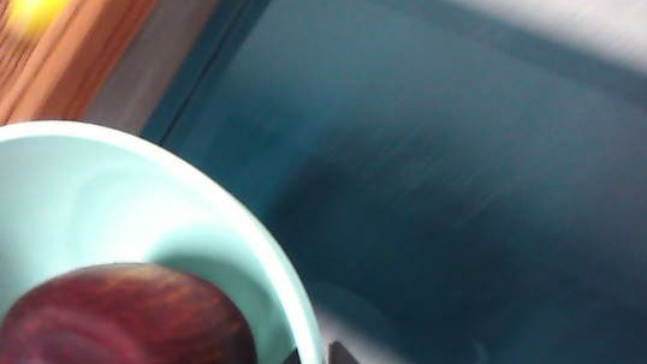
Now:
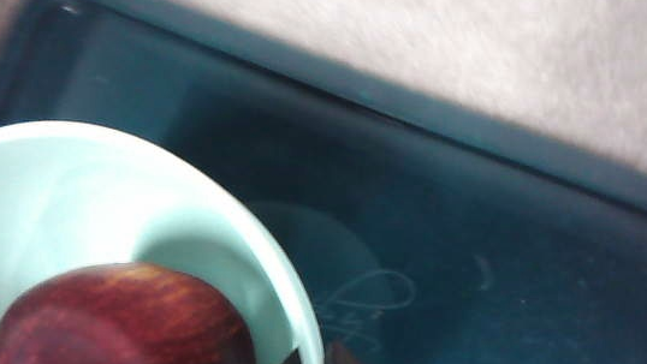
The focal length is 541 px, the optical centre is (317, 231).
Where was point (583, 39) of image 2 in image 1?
out of view
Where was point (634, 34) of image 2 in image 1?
out of view
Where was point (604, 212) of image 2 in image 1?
out of view
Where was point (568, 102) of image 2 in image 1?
out of view
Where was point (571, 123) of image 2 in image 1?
out of view
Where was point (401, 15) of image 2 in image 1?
out of view
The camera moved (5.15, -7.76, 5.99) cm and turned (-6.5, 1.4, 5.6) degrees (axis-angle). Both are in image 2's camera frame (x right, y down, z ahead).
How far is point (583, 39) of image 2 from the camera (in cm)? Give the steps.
Same point in image 1: out of view, so can't triangulate
Depth: about 17.3 cm
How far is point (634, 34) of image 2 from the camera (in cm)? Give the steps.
Same point in image 1: out of view, so can't triangulate
Depth: about 17.0 cm
